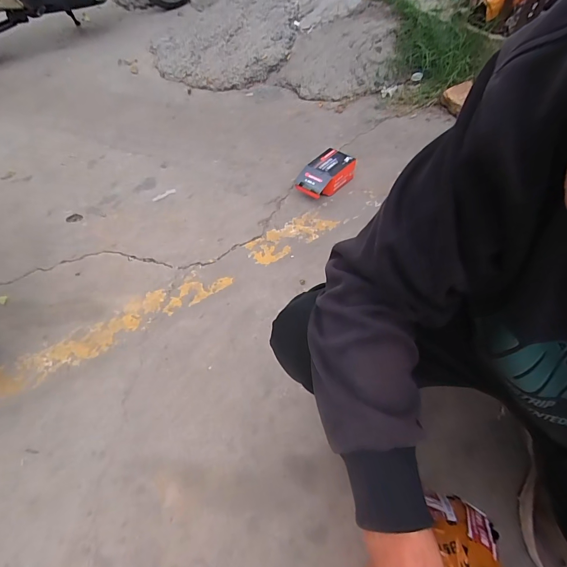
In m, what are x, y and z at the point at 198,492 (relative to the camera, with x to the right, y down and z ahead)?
(-0.158, 0.389, 0.639)

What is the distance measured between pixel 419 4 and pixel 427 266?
1.731m

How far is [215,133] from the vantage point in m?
1.320

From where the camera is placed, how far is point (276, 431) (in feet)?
2.271

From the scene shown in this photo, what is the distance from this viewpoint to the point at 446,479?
63.3 centimetres

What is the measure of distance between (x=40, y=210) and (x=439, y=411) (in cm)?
126.5

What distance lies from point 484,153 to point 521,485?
664 millimetres

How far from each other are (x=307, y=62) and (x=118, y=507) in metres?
1.671

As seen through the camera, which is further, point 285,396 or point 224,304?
point 224,304

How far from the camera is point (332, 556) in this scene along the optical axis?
0.571 metres

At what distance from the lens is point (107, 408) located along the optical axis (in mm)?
738

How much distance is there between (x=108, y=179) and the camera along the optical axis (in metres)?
1.155

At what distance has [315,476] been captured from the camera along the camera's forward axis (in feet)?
2.102

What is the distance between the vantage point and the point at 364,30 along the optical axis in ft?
4.781

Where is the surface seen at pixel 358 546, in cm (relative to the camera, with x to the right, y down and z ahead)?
(12.6, 44.1, 57.7)

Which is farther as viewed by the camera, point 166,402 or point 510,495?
point 166,402

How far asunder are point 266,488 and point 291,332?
1.256 ft

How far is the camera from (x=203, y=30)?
1724 mm

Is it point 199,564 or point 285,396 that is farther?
point 285,396

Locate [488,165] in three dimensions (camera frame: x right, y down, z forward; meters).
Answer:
(0.123, -0.071, 0.206)

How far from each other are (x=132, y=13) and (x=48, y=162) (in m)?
1.319

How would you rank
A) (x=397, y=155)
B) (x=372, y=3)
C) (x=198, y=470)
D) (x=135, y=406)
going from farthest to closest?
(x=372, y=3), (x=397, y=155), (x=135, y=406), (x=198, y=470)

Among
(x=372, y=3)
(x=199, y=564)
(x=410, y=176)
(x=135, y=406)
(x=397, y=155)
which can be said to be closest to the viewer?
(x=410, y=176)
